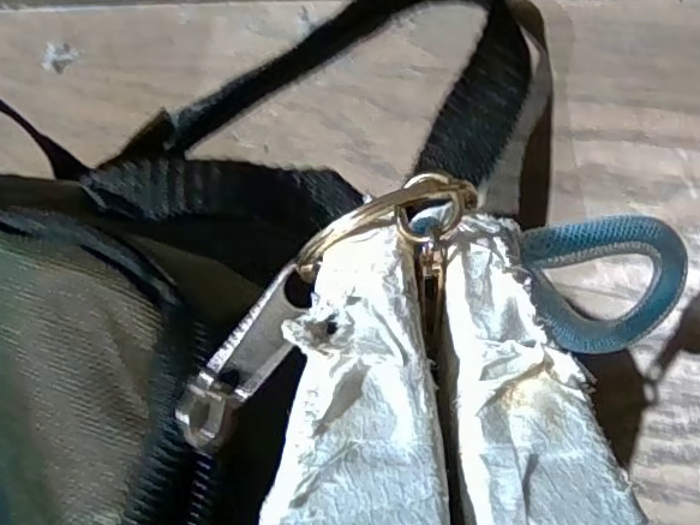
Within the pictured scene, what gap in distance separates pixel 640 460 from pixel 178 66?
0.922 ft

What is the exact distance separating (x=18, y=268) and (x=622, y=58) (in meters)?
0.201

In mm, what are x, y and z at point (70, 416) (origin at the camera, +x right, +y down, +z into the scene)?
(-52, 29, 145)

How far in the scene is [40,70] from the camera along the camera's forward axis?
470 mm

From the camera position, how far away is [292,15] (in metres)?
0.338

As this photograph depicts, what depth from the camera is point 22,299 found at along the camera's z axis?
0.501 ft

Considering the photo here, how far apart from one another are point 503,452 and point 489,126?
0.627ft

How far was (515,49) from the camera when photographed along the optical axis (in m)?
0.268

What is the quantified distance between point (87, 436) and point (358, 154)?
198mm

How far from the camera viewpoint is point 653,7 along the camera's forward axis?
0.254m

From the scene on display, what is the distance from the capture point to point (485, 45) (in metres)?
0.268

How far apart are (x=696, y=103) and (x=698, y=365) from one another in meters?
0.082

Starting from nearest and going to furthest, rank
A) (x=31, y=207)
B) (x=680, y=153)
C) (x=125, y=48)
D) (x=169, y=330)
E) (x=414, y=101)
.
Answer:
(x=169, y=330) → (x=31, y=207) → (x=680, y=153) → (x=414, y=101) → (x=125, y=48)

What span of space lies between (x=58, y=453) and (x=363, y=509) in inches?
3.54

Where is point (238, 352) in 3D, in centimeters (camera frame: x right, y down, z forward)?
(-2.0, 1.6, 13.7)

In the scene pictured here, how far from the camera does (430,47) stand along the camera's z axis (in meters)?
0.298

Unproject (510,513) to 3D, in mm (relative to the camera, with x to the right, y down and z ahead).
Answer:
(17, 26, 79)

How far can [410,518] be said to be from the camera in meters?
0.077

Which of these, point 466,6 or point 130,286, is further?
point 466,6

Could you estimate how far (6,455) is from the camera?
0.515 feet

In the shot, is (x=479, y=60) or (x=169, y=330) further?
(x=479, y=60)

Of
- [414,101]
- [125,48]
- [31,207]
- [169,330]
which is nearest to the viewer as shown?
[169,330]

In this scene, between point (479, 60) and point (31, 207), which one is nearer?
point (31, 207)
